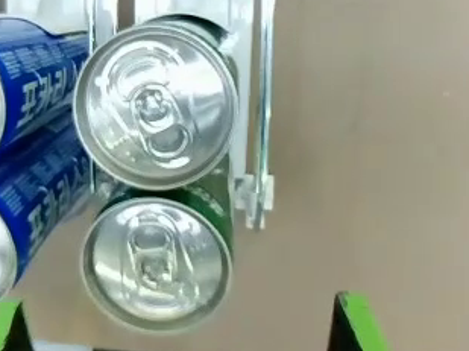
the green can located at (157, 256) width, estimated ... 4.8 cm
the green can located at (157, 256) depth ... 17.5 cm
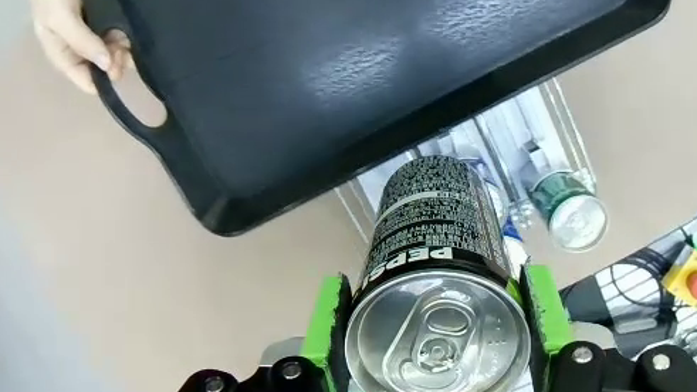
the green can located at (575, 216) depth ... 41.4 cm
